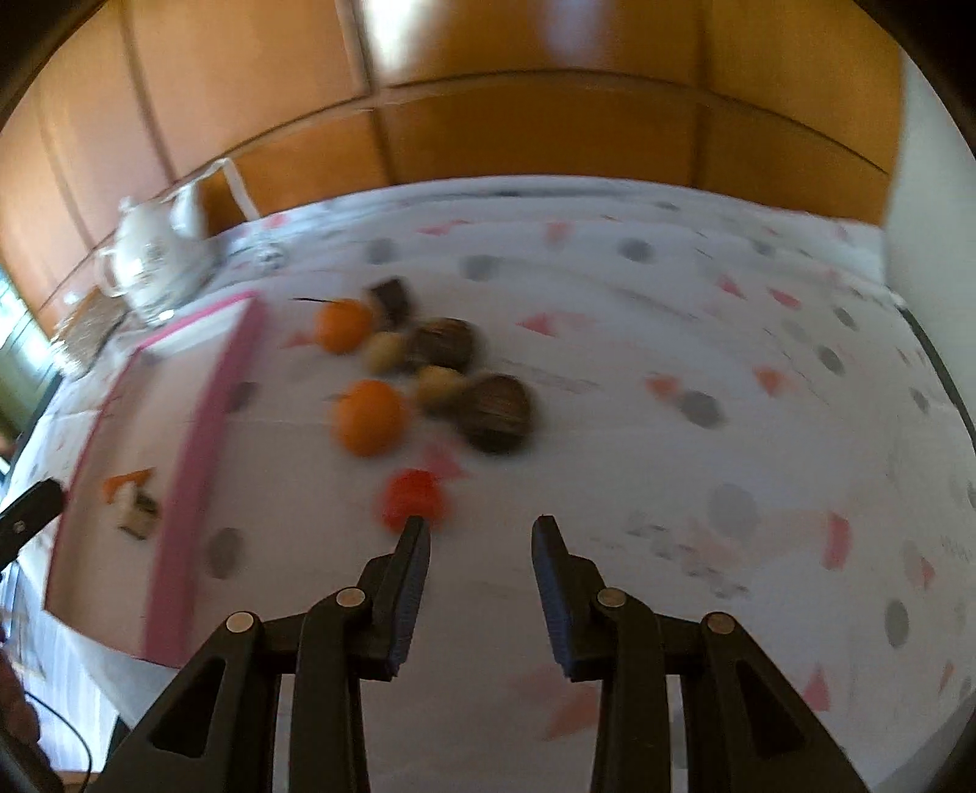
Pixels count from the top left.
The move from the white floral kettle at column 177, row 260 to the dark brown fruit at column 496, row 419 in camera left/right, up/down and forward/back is 40.3 centimeters right, 21.3 centimeters down and 16.1 centimeters back.
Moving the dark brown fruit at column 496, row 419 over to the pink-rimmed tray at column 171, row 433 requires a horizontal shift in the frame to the left.
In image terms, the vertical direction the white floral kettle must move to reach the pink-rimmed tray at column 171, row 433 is down.
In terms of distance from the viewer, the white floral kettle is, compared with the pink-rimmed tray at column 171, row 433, farther.
